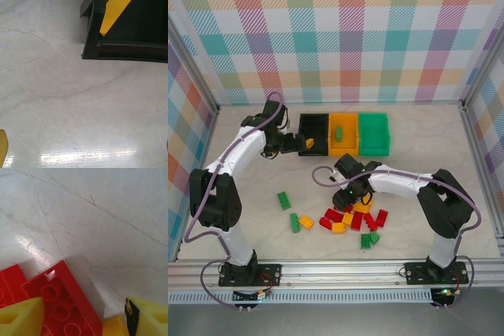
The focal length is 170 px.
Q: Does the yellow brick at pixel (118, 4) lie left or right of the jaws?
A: Right
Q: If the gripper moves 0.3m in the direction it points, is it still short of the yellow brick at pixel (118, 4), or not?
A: Nope
